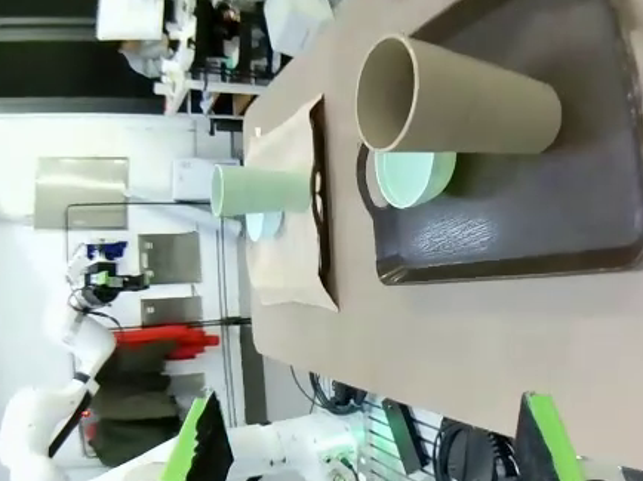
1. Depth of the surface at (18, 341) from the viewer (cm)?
about 361.4 centimetres
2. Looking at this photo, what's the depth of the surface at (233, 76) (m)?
about 3.218 metres
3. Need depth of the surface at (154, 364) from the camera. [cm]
about 400.1 centimetres
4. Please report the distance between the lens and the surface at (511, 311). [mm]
about 486 millimetres
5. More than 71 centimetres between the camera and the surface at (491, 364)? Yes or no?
no
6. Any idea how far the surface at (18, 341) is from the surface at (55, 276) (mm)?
about 585 millimetres
